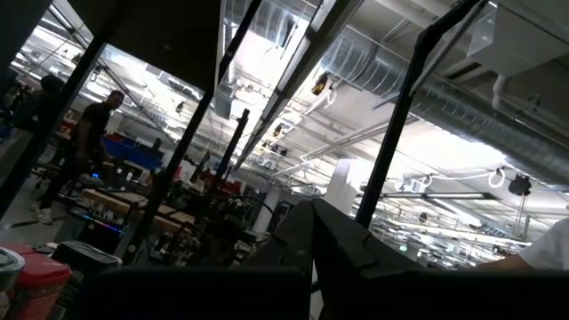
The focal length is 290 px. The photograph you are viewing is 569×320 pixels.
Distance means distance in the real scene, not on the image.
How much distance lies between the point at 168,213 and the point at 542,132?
109.13 inches

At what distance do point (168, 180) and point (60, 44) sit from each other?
15.579 ft

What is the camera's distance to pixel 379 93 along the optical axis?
7.597ft

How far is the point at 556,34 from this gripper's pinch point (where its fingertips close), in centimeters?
193.5

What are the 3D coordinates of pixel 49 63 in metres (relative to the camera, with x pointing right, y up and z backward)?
(-3.217, 1.340, -3.865)

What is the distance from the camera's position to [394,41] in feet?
7.060

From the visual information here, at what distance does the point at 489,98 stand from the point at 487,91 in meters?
0.069

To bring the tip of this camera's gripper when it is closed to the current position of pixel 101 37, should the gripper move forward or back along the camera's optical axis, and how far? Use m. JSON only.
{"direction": "forward", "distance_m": 0.390}

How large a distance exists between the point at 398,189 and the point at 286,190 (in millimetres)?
1664

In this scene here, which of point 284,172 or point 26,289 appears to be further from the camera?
point 284,172

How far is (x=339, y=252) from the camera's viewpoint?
73 mm

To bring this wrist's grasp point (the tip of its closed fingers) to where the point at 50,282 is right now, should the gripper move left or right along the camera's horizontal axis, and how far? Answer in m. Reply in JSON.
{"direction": "left", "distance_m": 0.193}

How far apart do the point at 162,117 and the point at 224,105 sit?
0.947 meters

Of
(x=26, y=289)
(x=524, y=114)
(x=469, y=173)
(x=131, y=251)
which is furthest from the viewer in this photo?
(x=469, y=173)

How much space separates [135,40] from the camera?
48.8cm

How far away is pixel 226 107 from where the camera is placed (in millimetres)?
4227

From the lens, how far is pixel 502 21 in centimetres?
142.6

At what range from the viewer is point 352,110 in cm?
333.5

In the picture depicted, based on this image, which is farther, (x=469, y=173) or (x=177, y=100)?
(x=177, y=100)

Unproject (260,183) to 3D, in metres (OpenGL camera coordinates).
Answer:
(-0.410, -0.329, -4.484)

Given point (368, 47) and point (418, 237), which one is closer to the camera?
point (368, 47)

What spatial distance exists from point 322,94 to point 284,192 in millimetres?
1888

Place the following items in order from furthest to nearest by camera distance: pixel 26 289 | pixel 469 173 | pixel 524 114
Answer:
pixel 469 173 → pixel 524 114 → pixel 26 289

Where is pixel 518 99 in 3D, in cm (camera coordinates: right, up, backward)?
(157.9, 43.0, -193.8)

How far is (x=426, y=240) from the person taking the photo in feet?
14.288

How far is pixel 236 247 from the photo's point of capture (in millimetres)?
626

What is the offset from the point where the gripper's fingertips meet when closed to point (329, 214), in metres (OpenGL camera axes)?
(0.003, 0.003, 0.020)
